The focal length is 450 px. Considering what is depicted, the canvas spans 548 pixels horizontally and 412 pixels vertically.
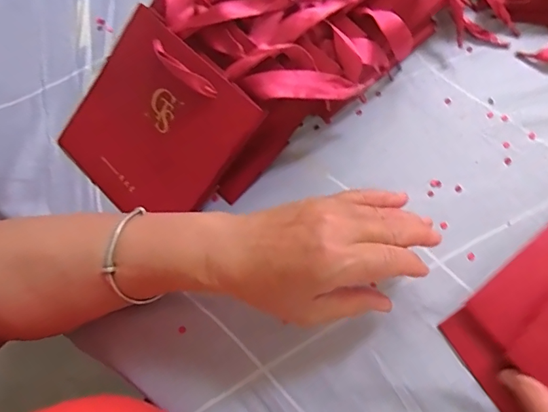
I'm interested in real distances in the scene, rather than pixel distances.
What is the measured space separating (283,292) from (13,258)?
0.559 feet

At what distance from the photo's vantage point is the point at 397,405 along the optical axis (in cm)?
30.8

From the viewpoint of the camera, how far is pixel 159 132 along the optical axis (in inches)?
14.35

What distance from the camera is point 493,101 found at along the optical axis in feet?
1.266

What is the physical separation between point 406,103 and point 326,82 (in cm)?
9.9

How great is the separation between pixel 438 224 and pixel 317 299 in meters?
0.136

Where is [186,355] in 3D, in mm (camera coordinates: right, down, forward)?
(-62, 109, 338)

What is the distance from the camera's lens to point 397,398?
310mm

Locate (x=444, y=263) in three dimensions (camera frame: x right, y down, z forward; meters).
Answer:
(0.133, 0.045, 0.340)

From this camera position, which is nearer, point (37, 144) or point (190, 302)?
point (190, 302)

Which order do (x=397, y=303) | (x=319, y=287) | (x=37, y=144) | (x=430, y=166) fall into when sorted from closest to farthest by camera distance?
(x=319, y=287)
(x=397, y=303)
(x=430, y=166)
(x=37, y=144)

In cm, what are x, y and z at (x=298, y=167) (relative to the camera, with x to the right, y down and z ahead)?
(2.1, -3.2, 37.8)

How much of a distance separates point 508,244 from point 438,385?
12.3 cm

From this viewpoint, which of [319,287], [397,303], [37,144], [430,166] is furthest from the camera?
[37,144]

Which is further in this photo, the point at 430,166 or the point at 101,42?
the point at 101,42

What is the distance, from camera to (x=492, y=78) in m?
0.394

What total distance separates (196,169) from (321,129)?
11.5cm

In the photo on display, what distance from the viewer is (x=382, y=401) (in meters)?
0.311

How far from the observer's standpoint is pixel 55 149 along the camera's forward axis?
407mm

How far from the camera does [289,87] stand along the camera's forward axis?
1.082 feet

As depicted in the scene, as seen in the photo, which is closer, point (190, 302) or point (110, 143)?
point (190, 302)

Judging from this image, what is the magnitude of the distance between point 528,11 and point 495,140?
13.9cm

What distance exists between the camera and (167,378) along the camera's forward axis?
0.335 metres
